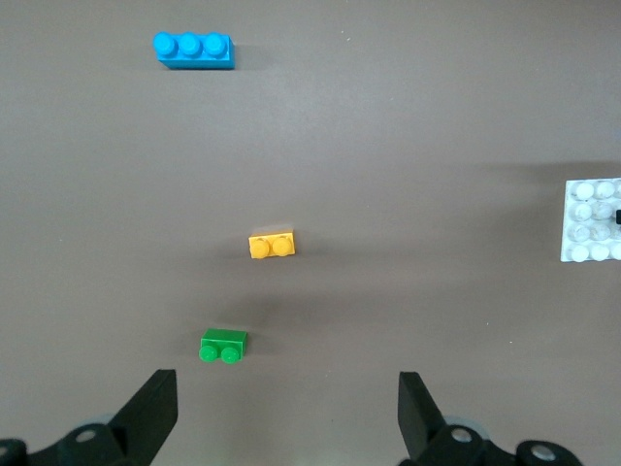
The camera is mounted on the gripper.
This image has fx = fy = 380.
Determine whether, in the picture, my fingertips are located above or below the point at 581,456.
above
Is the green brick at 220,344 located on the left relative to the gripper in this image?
yes
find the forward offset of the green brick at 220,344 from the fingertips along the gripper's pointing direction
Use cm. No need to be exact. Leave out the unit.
38
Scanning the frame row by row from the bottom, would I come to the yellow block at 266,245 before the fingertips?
no
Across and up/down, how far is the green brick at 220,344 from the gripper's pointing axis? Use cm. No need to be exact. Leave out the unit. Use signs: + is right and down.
(-13, 13)
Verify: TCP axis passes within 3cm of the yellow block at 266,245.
no
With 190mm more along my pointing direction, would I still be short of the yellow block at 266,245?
yes
